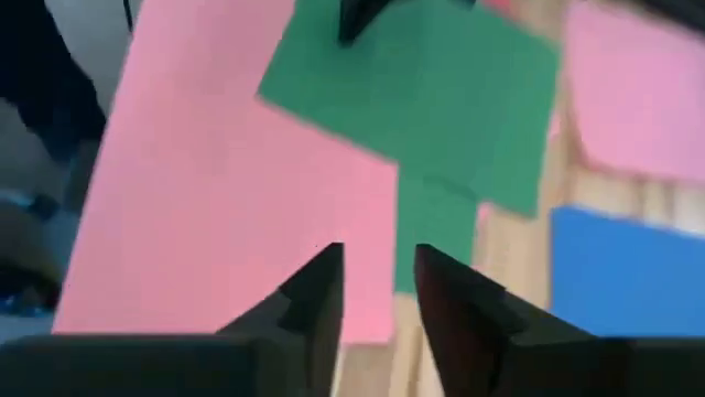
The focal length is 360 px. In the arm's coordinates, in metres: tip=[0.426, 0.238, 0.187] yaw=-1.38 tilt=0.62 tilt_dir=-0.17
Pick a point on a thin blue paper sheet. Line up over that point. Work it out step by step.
Thin blue paper sheet: pixel (628, 265)
Spot straight below the gripper: (309, 270)
Gap right in the picture: about 0.360 m
Gap up in the picture: about 0.009 m
Picture right, in the arm's axes = (cos(yaw), sin(yaw)) = (cos(-1.38), sin(-1.38)) = (0.190, -0.982)
Picture up, in the arm's axes = (-sin(yaw), cos(yaw)) = (0.982, 0.190)
Move = gap right * picture right + gap up * picture up = 0.360 * (0.190, -0.982) + 0.009 * (0.982, 0.190) = (0.077, -0.352) m
Target = tip + move = (0.426, 0.238) + (0.077, -0.352) = (0.503, -0.114) m
Distance to move = sqrt(0.077^2 + (-0.352)^2) = 0.360 m
Lined up to begin with (within 0.02 m)? 0.360 >= 0.02, so no
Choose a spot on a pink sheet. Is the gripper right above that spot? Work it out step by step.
Pink sheet: pixel (228, 189)
Spot straight below the gripper: (309, 270)
Gap right in the picture: about -0.066 m
Gap up in the picture: about 0.063 m
Picture right, in the arm's axes = (cos(yaw), sin(yaw)) = (cos(-1.38), sin(-1.38)) = (0.190, -0.982)
Picture up, in the arm's axes = (-sin(yaw), cos(yaw)) = (0.982, 0.190)
Move = gap right * picture right + gap up * picture up = -0.066 * (0.190, -0.982) + 0.063 * (0.982, 0.190) = (0.049, 0.077) m
Target = tip + move = (0.426, 0.238) + (0.049, 0.077) = (0.475, 0.315) m
Distance to move = sqrt(0.049^2 + 0.077^2) = 0.091 m
Lined up (within 0.02 m)? 0.091 >= 0.02, so no
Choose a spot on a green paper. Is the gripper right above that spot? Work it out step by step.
Green paper: pixel (434, 93)
Spot straight below the gripper: (309, 270)
Gap right in the picture: about 0.123 m
Gap up in the picture: about 0.177 m
Picture right, in the arm's axes = (cos(yaw), sin(yaw)) = (cos(-1.38), sin(-1.38)) = (0.190, -0.982)
Picture up, in the arm's axes = (-sin(yaw), cos(yaw)) = (0.982, 0.190)
Move = gap right * picture right + gap up * picture up = 0.123 * (0.190, -0.982) + 0.177 * (0.982, 0.190) = (0.197, -0.087) m
Target = tip + move = (0.426, 0.238) + (0.197, -0.087) = (0.623, 0.151) m
Distance to move = sqrt(0.197^2 + (-0.087)^2) = 0.215 m
Lined up (within 0.02 m)? 0.215 >= 0.02, so no
